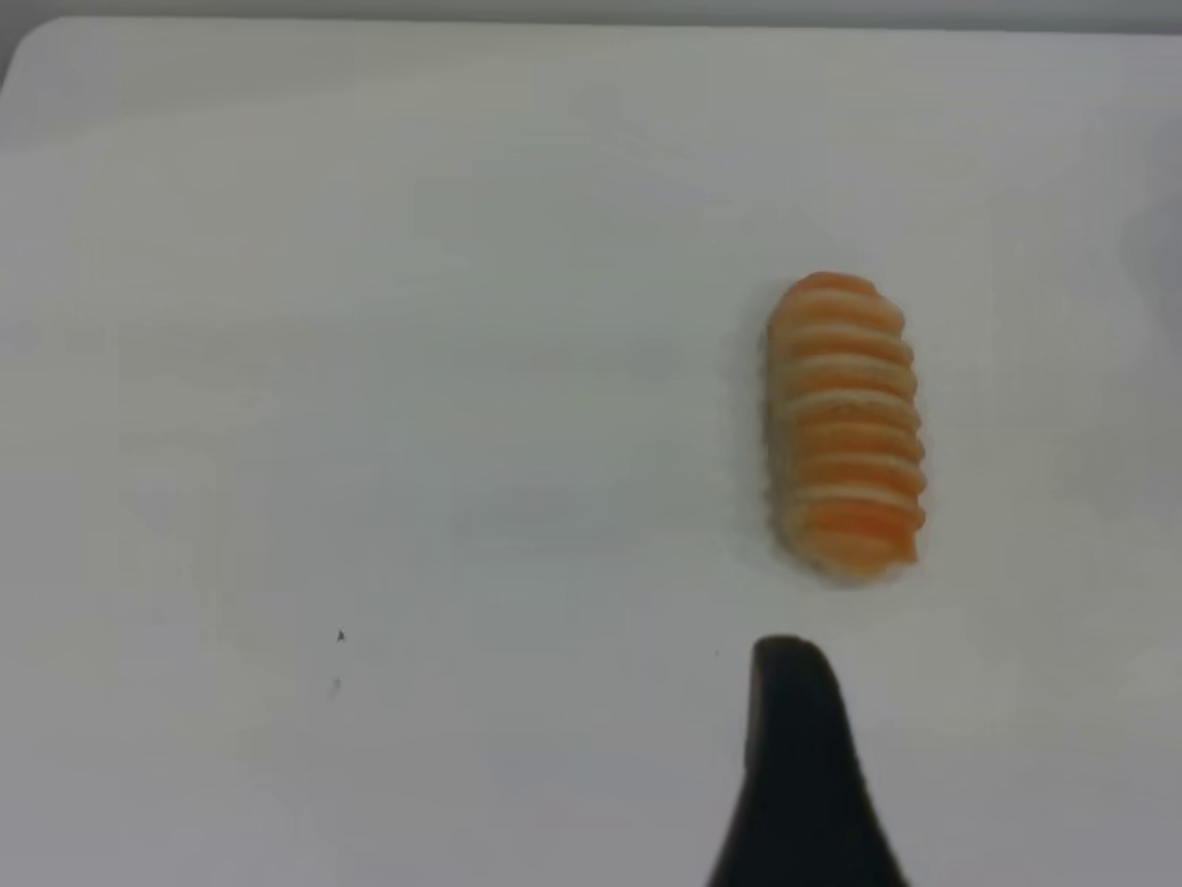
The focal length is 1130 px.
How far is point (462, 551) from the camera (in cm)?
48.5
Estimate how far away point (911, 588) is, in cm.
48.6
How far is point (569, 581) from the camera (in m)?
0.48
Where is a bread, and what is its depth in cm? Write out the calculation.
Location: (843, 420)
Edges: (767, 430), (918, 421)
Apparent size = √((918 - 767)² + (430 - 421)²) = 151 px
Real size ≈ 6.5 cm
Distance = focal length × real size / apparent size = 1130 × 6.5 / 151 = 48.6 cm
